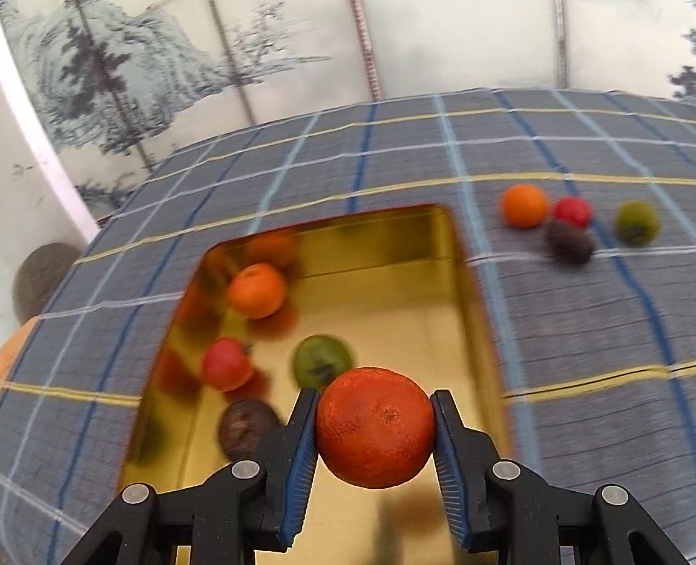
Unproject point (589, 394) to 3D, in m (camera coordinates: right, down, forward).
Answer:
(0.128, 0.058, 0.161)

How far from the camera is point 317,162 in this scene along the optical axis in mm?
443

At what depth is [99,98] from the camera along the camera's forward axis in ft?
3.505

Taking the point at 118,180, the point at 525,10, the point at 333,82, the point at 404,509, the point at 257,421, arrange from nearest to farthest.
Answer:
1. the point at 404,509
2. the point at 257,421
3. the point at 525,10
4. the point at 333,82
5. the point at 118,180

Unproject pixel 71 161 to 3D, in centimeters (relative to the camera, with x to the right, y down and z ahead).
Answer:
(-124.7, -55.6, 126.2)

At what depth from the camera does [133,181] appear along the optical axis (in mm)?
1344

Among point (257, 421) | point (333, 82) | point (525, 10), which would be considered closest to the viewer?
point (257, 421)

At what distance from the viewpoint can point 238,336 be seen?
25.7 centimetres

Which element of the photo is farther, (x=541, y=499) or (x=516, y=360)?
(x=516, y=360)

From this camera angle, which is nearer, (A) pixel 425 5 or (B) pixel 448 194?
(B) pixel 448 194

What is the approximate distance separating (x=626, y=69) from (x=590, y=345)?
0.939m

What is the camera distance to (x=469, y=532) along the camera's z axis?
0.057 meters

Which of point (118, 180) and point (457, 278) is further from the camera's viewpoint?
point (118, 180)

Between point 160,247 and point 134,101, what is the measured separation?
1.101m

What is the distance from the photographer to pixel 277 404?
209mm

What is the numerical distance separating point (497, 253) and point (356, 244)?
10.3 centimetres

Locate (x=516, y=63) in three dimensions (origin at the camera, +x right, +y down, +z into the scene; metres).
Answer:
(0.411, -0.560, 0.751)

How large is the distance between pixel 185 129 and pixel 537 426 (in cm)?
138.1

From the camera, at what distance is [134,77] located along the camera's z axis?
1023 mm

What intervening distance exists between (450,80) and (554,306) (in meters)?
0.819

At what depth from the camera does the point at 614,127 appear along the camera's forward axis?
37.8 centimetres

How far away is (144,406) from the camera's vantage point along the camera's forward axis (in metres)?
0.170

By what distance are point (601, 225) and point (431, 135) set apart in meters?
0.251
